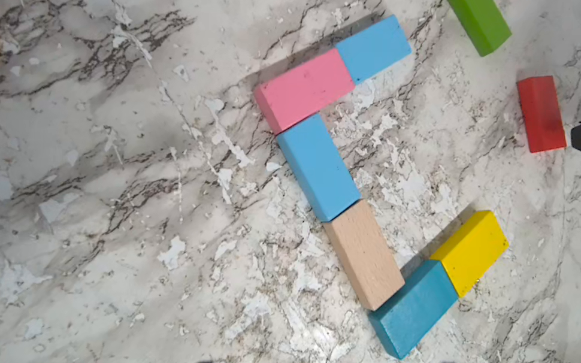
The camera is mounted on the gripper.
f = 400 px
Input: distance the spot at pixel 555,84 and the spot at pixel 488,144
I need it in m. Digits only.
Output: 0.110
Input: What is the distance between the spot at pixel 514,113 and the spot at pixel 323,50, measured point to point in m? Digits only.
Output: 0.185
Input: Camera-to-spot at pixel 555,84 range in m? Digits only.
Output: 0.356
